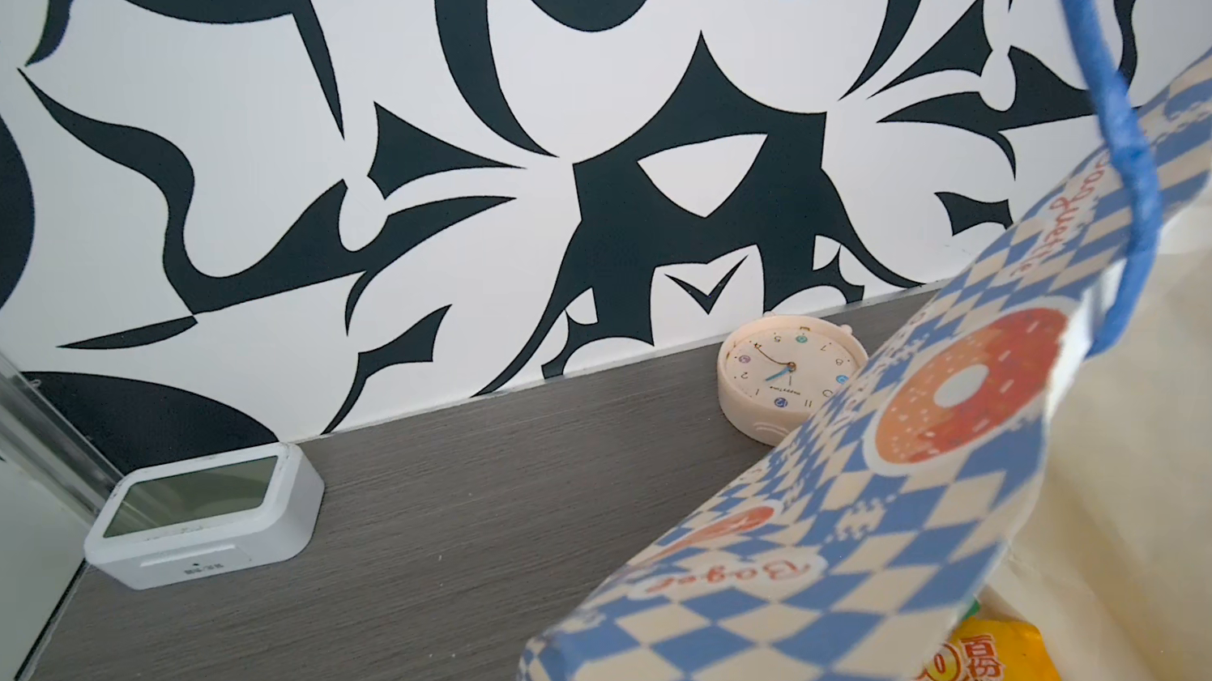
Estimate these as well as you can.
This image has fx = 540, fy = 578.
Moving the white digital clock near (215, 513) over to the round clock near (787, 362) requires a horizontal shift in the frame to the right.
Vertical direction in the photo, the white digital clock near (215, 513) to the round clock near (787, 362): up.
